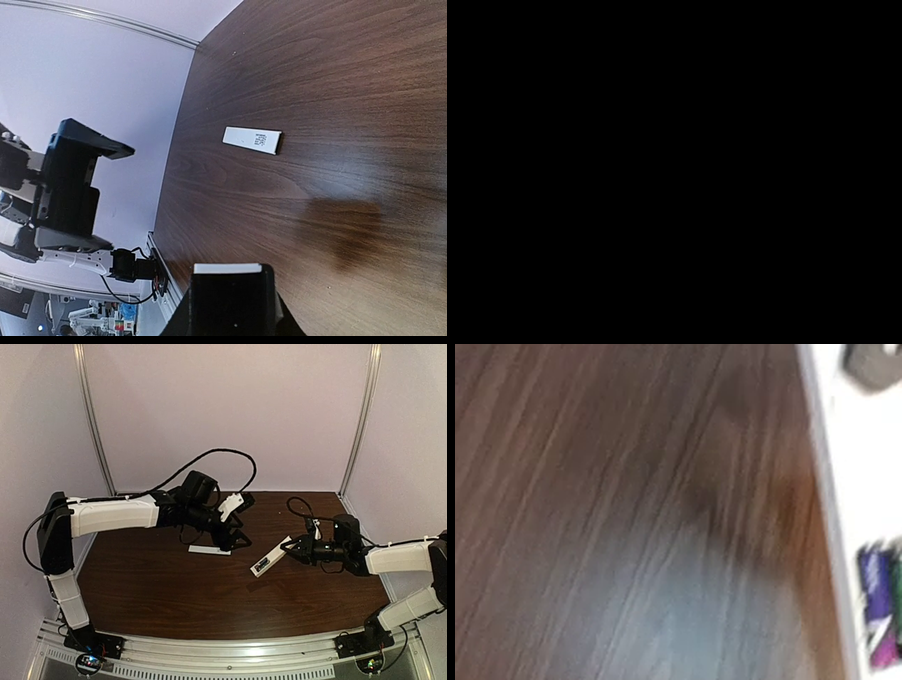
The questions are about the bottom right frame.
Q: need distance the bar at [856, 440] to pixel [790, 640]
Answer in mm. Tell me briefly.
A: The estimated distance from pixel [790, 640] to the bar at [856, 440] is 135 millimetres.
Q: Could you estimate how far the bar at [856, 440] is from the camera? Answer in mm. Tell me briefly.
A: The bar at [856, 440] is at a depth of 169 millimetres.
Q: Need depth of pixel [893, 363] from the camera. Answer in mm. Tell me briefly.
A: Pixel [893, 363] lies at roughly 159 millimetres from the camera.
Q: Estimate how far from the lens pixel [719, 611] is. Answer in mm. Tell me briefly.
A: Pixel [719, 611] appears at a camera distance of 280 millimetres.
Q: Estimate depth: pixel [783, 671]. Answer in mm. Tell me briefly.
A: The range from the camera to pixel [783, 671] is 267 millimetres.
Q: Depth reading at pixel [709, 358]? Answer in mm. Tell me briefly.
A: The distance from the camera to pixel [709, 358] is 339 millimetres.
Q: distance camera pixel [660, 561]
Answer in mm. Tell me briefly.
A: From the lens, pixel [660, 561] is about 291 millimetres away.
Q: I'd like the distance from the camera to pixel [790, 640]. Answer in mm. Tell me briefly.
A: The camera sees pixel [790, 640] at a depth of 273 millimetres.
